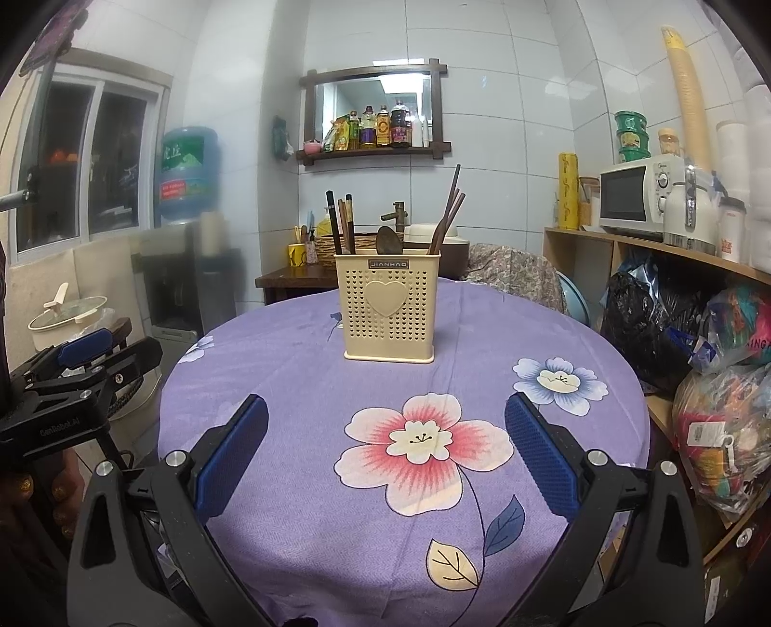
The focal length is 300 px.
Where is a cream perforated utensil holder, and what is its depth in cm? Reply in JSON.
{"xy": [389, 314], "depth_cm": 40.4}
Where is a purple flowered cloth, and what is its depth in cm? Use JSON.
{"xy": [299, 386], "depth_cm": 36.1}
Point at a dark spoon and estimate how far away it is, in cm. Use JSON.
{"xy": [388, 239], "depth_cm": 40.9}
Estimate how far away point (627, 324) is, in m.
0.59
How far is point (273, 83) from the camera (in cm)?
99.0
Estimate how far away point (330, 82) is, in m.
1.23
